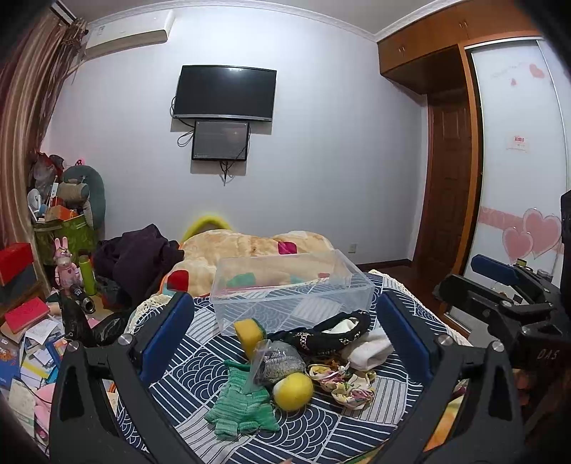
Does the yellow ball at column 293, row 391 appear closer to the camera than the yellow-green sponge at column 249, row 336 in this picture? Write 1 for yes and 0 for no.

1

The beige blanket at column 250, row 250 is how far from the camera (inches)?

34.3 inches or so.

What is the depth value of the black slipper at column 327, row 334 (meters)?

About 0.249 meters from the camera.

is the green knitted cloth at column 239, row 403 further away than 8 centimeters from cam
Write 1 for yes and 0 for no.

1

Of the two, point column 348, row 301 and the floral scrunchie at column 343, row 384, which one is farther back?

Point column 348, row 301, it's more distant.

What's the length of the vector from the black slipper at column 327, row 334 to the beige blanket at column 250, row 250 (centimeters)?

Somewhere around 65.3 centimeters.

